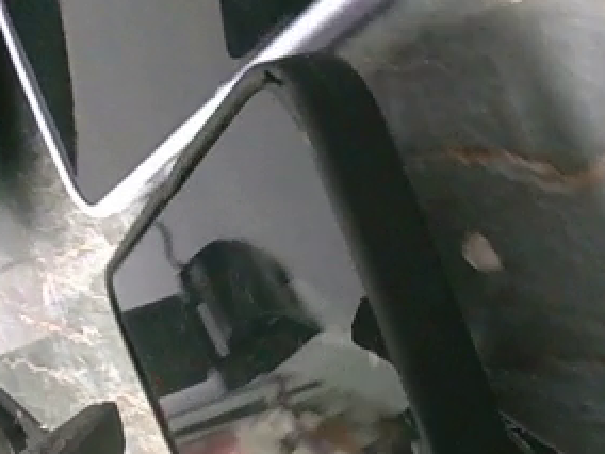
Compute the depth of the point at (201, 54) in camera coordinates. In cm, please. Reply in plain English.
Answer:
It's 16.3 centimeters away.
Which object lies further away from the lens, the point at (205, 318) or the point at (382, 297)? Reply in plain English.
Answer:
That would be the point at (205, 318).
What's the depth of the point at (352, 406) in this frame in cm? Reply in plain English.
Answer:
12.1 centimeters.
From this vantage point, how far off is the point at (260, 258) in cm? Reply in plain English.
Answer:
The point at (260, 258) sits about 13.2 centimeters away.
